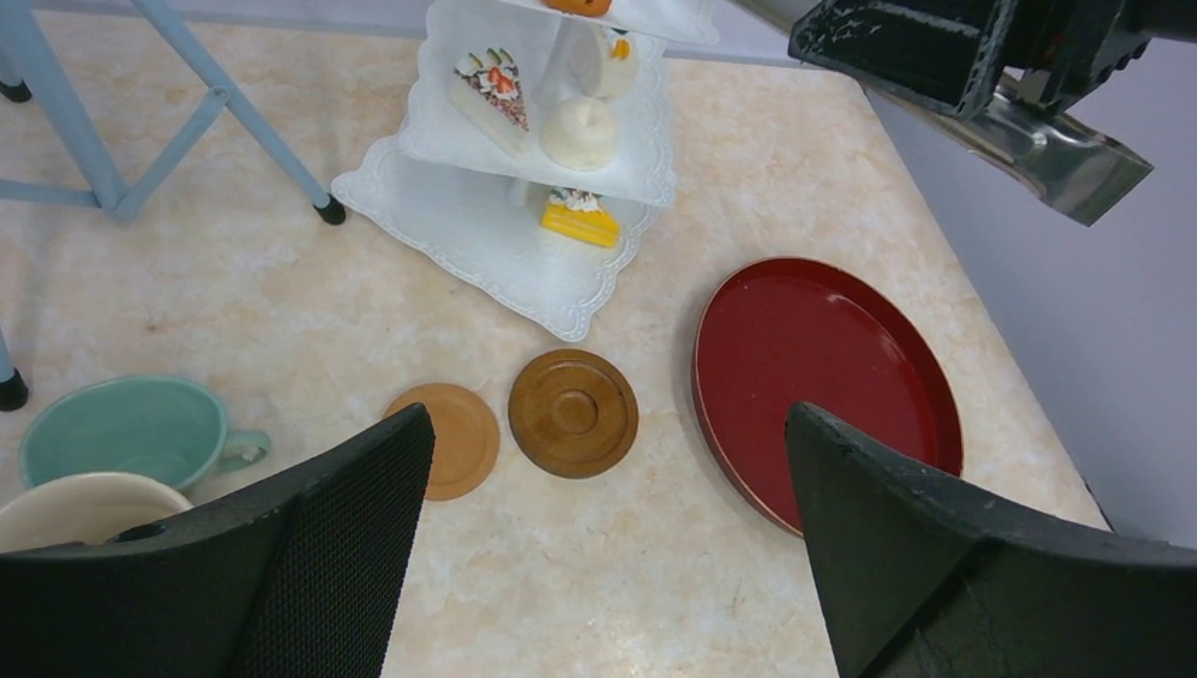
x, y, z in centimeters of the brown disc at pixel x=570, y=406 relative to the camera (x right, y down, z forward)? (-3.1, 5.6, 50.7)
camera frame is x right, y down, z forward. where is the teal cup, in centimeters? (-29.5, 5.3, 37.5)
